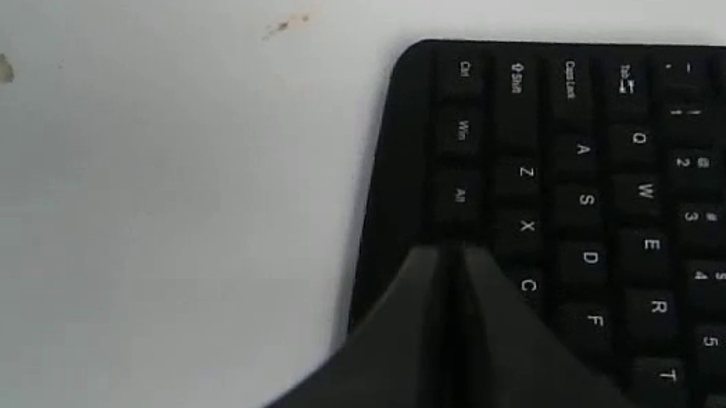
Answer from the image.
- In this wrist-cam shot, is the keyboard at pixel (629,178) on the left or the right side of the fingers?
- The side of the gripper that the keyboard is on is the right.
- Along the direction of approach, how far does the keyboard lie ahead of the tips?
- The gripper's remaining advance to be level with the keyboard is 102 millimetres.
